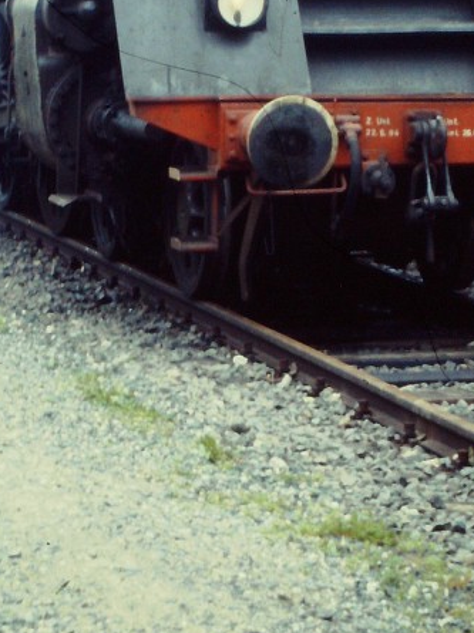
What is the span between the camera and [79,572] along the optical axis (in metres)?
4.63

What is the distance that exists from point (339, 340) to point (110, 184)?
1810mm

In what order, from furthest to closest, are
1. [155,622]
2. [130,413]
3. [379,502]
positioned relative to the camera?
1. [130,413]
2. [379,502]
3. [155,622]

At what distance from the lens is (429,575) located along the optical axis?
15.3ft

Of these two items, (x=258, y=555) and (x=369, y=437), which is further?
(x=369, y=437)

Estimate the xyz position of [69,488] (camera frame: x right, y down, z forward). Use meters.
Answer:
(-0.55, 0.56, 5.40)

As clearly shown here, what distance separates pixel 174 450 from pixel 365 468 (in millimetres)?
713

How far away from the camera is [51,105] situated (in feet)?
27.9

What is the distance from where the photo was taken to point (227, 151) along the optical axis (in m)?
7.39

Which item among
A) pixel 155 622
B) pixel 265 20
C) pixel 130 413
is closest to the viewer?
pixel 155 622

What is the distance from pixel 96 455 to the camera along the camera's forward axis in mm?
5791

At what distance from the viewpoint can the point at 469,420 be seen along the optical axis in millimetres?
6032

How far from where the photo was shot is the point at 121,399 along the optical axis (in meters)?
6.64

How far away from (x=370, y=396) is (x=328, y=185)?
4.89 feet

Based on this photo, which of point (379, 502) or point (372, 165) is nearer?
point (379, 502)

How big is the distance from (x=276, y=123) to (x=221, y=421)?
155 cm

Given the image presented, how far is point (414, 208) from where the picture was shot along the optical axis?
7.38 metres

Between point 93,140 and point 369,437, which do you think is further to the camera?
point 93,140

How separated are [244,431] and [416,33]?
2.75 m

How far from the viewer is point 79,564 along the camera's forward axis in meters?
4.70

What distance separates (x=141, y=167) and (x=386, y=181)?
6.10 feet

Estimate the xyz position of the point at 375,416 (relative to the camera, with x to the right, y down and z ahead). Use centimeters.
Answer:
(53, 38, 626)

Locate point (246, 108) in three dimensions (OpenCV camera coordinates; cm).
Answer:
(4, -95, 743)
